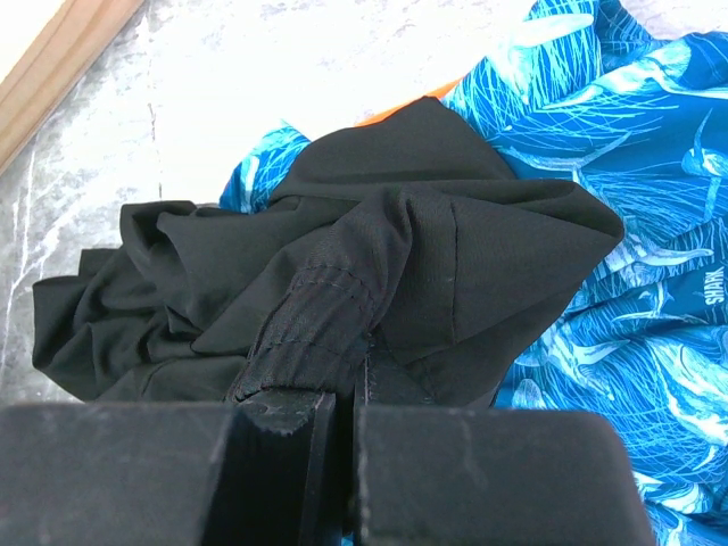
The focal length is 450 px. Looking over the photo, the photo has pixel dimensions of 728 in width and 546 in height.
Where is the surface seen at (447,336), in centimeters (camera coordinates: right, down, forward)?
(2.6, 2.3, 16.0)

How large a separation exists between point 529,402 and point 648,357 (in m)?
0.069

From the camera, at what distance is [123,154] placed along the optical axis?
0.365 meters

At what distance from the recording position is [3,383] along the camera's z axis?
42.1 centimetres

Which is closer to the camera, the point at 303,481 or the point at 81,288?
the point at 303,481

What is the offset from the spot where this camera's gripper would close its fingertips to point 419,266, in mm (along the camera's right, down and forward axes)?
(21, -20, 6)

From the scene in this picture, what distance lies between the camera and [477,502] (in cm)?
3.0

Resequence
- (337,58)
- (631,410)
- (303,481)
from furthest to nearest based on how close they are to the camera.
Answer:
(337,58) > (631,410) > (303,481)

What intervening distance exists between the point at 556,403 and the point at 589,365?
0.030m

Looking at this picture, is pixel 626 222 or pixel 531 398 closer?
pixel 626 222

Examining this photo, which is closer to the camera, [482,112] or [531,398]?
[482,112]

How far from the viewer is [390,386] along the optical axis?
8.6 centimetres

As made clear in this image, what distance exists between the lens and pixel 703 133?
0.191m

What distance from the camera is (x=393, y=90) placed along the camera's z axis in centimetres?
31.8

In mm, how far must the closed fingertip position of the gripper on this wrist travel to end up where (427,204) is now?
49

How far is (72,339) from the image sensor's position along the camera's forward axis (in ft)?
1.098

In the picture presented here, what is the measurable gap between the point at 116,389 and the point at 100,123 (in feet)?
0.717

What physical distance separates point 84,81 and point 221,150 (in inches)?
5.29

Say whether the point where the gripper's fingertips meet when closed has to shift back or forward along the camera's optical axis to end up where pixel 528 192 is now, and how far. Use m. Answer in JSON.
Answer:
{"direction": "forward", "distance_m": 0.027}

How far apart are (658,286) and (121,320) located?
35.1 centimetres

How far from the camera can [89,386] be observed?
1.115 feet

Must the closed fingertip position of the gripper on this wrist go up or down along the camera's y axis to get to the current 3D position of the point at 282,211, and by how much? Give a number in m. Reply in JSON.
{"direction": "up", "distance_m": 0.046}

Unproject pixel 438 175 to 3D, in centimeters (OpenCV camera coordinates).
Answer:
(2.9, -4.2, 19.9)

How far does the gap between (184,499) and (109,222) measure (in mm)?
409

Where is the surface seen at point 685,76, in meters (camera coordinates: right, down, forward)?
(0.131, -0.081, 0.185)

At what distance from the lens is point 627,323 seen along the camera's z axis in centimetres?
24.7

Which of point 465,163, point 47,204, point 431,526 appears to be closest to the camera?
point 431,526
